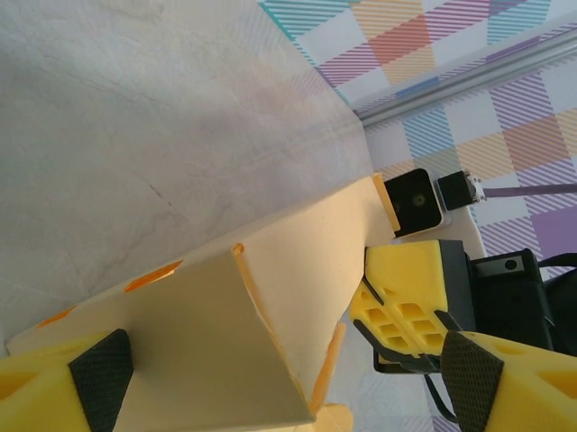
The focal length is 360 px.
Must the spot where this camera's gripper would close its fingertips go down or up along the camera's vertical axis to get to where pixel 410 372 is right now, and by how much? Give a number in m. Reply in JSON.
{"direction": "down", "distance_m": 0.057}

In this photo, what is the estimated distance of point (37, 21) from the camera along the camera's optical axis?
156 millimetres

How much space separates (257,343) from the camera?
0.08 meters

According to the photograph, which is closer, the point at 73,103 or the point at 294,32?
the point at 73,103

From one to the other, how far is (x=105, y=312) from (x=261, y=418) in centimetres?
5.0

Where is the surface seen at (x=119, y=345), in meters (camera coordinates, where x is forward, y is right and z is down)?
(0.087, -0.041, 0.032)

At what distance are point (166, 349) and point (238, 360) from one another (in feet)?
0.07

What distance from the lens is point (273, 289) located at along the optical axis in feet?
0.29

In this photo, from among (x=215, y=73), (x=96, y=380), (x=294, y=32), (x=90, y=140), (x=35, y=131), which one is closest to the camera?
(x=96, y=380)

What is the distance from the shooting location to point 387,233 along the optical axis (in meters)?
0.20

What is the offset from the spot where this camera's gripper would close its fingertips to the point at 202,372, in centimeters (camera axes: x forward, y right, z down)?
(-0.6, -2.1, 0.3)

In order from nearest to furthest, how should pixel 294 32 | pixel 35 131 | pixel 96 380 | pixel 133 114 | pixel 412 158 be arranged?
pixel 96 380 < pixel 35 131 < pixel 133 114 < pixel 294 32 < pixel 412 158

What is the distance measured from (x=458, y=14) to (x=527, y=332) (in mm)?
544

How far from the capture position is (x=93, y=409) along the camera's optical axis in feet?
0.25

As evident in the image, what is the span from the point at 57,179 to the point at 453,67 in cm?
75.2

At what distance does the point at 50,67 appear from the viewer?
0.16 meters

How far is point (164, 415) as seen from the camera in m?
0.10

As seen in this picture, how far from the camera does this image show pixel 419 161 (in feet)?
2.53

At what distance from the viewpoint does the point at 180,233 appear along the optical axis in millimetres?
202

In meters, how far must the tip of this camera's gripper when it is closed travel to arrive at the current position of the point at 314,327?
0.01

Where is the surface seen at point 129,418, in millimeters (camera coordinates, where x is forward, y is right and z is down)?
(103, -45, 60)

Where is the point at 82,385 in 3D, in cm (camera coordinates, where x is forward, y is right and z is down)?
(7.2, -4.1, 3.5)

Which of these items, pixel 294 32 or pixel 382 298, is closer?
pixel 382 298

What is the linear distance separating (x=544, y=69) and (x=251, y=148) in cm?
69.1

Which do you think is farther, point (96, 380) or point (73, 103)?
point (73, 103)

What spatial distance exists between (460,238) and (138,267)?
195 mm

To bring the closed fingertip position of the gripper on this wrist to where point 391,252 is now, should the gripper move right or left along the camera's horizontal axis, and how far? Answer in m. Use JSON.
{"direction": "right", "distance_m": 0.049}
